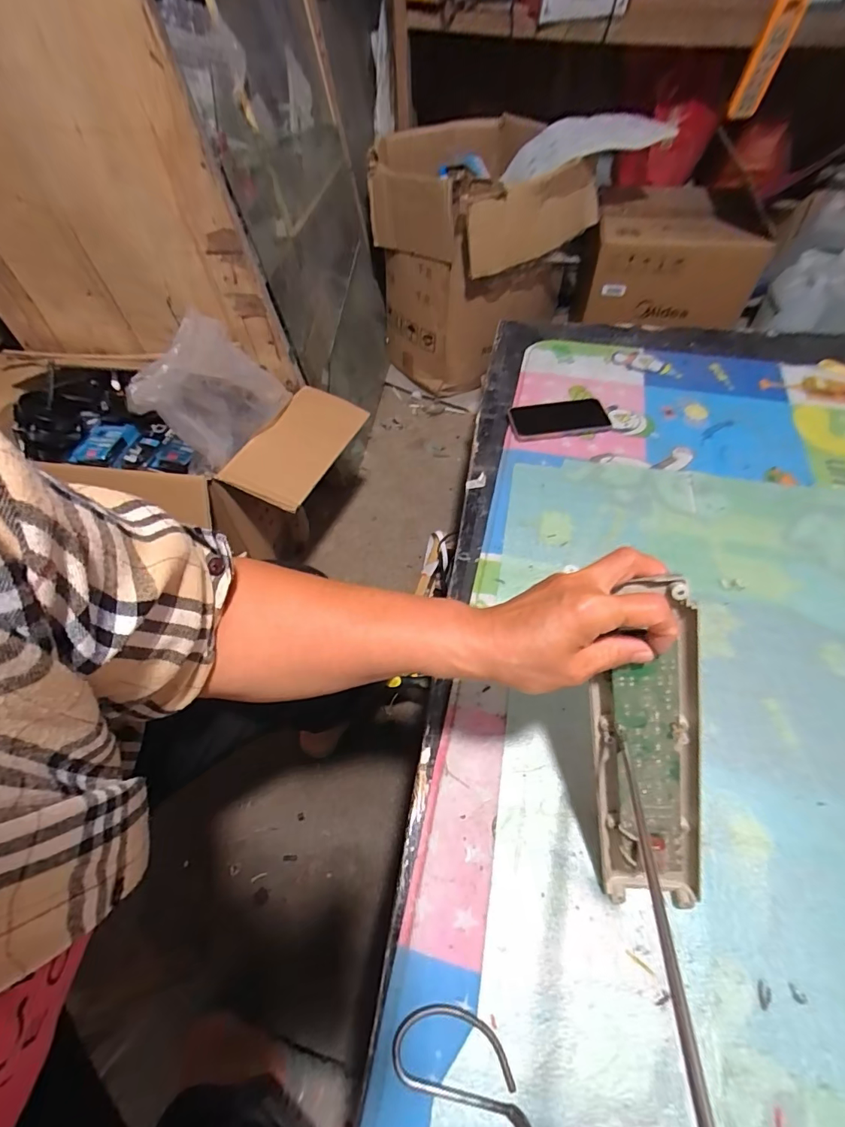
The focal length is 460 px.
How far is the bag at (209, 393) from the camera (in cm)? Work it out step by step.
Edges: (182, 319), (285, 408)
Physical span across the view ≈ 20.2 cm
Span in the image = √((285 - 182)² + (408 - 319)²) = 136 px
Depth = focal length × physical span / span in the image = 460 × 20.2 / 136 = 68.3 cm
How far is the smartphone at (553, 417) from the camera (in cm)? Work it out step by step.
Edges: (509, 425), (607, 413)
Physical span across the view ≈ 15.8 cm
Span in the image = √((607 - 509)² + (425 - 413)²) = 99 px
Depth = focal length × physical span / span in the image = 460 × 15.8 / 99 = 73.4 cm
